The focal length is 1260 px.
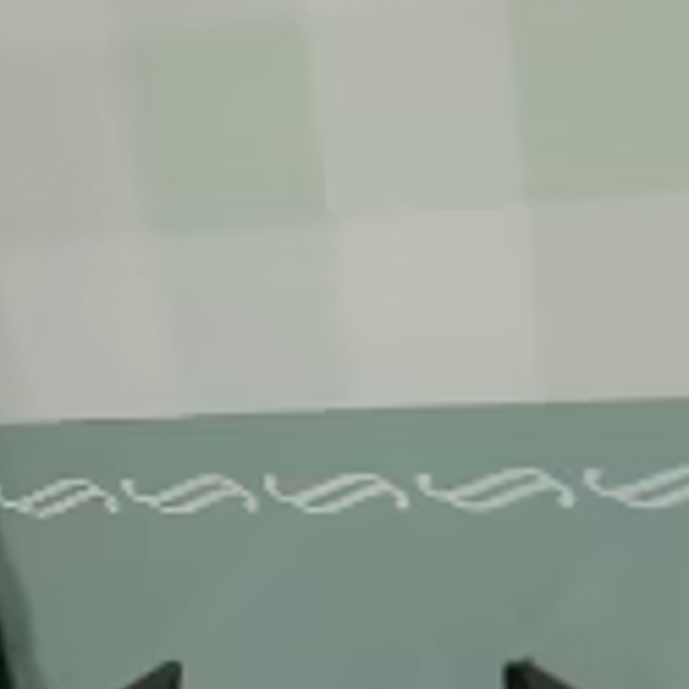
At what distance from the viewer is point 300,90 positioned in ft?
0.874

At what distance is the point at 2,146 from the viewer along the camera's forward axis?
0.954 feet

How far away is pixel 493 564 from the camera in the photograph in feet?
0.941

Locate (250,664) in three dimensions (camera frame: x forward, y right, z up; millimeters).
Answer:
(315, -24, -81)

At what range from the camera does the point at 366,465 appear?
28.9 cm

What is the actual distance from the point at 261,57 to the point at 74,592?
14.6cm

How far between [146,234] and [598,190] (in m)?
0.100

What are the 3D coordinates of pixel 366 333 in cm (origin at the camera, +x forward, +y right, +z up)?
(27.9, 0.5, 0.2)

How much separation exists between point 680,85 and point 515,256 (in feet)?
0.151

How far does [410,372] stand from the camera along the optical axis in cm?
27.9

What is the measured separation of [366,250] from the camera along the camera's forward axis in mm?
273

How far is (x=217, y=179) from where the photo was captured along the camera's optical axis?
278 mm

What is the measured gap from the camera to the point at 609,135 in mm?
252

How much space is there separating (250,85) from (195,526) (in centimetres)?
10.7

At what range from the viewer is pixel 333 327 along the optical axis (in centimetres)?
28.1

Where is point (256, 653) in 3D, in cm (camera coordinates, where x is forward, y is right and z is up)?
(31.4, -2.2, -7.8)

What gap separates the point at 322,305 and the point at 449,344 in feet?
0.096
